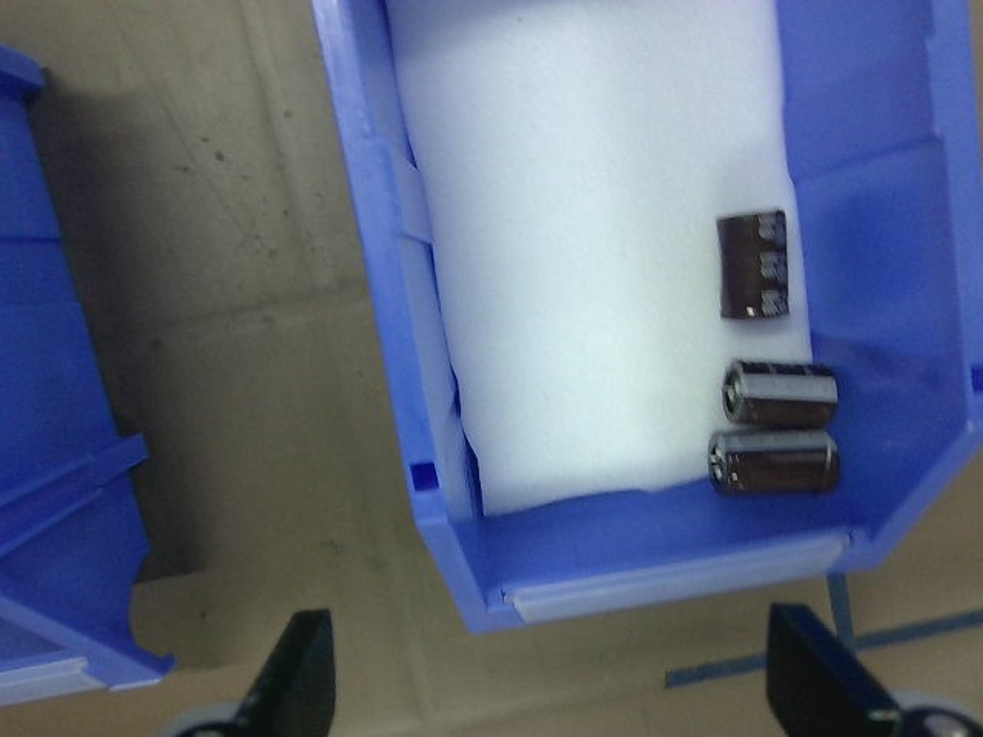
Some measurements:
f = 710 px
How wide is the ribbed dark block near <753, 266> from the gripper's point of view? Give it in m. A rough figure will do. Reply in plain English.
The ribbed dark block near <753, 266> measures 0.03 m across.
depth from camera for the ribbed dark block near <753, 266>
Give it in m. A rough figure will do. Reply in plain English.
The ribbed dark block near <753, 266> is at a depth of 0.32 m.
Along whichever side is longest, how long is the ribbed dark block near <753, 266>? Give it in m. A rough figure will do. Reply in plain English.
In real life, the ribbed dark block near <753, 266> is about 0.05 m long.
